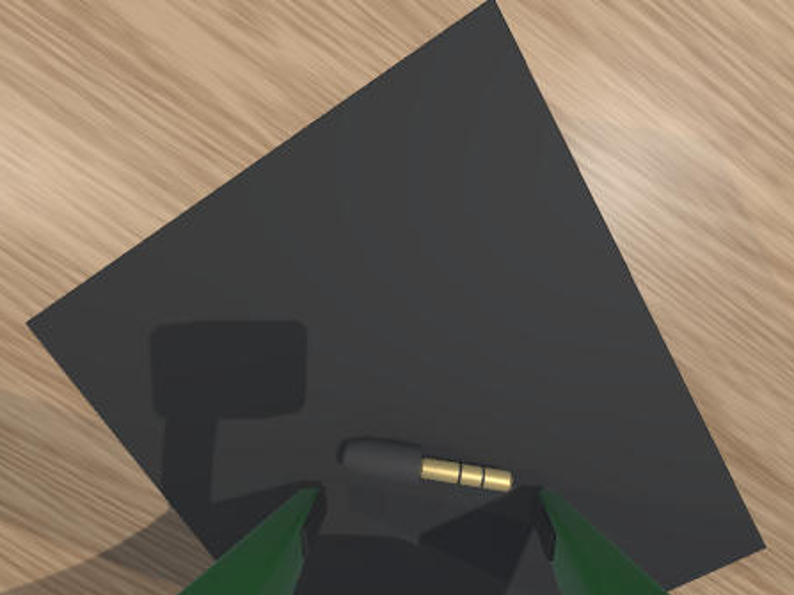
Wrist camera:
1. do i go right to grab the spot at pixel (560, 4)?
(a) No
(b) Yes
b
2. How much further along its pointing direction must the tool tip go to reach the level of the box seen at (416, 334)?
9mm
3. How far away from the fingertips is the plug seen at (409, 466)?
18mm
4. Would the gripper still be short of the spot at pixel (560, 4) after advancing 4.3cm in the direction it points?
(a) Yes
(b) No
a
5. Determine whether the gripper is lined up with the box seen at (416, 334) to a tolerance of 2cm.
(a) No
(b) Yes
a
